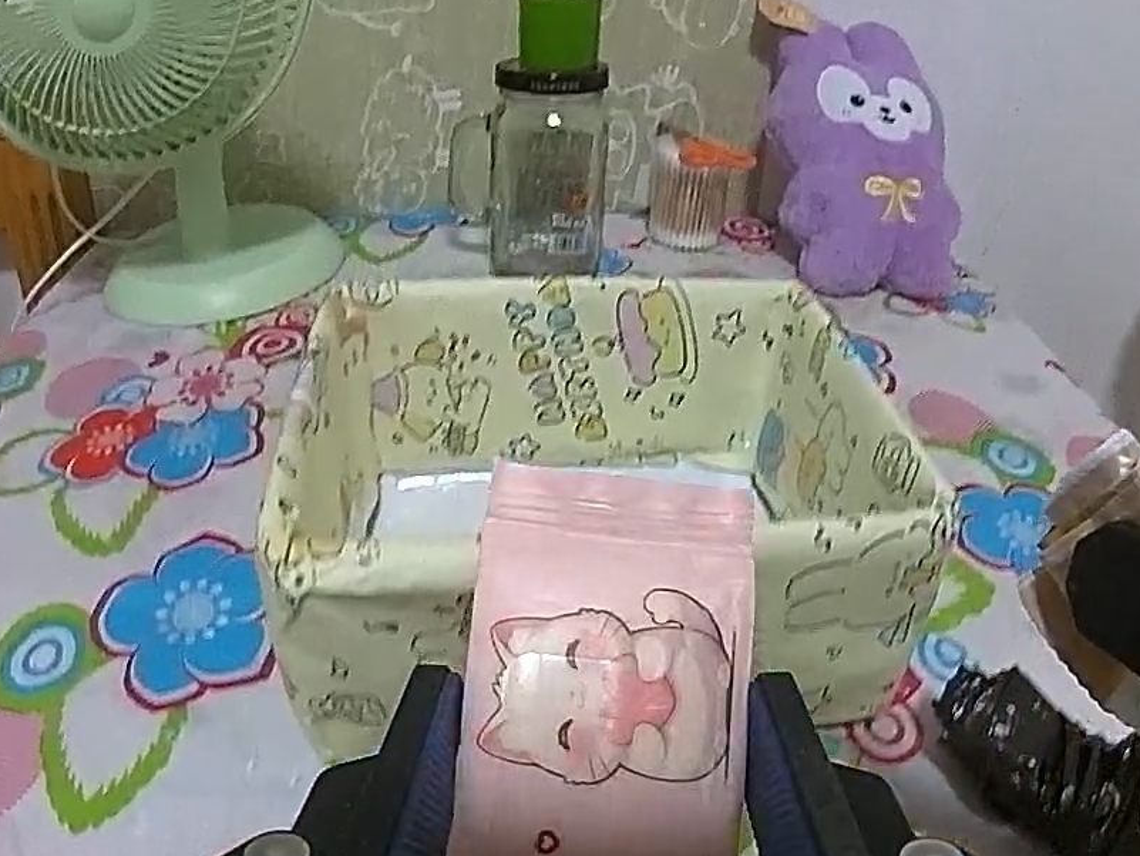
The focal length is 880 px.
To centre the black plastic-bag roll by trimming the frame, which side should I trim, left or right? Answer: Left.
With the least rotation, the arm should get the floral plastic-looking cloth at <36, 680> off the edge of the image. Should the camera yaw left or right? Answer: Right.
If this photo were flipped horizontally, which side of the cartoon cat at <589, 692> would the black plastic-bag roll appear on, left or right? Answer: Left.
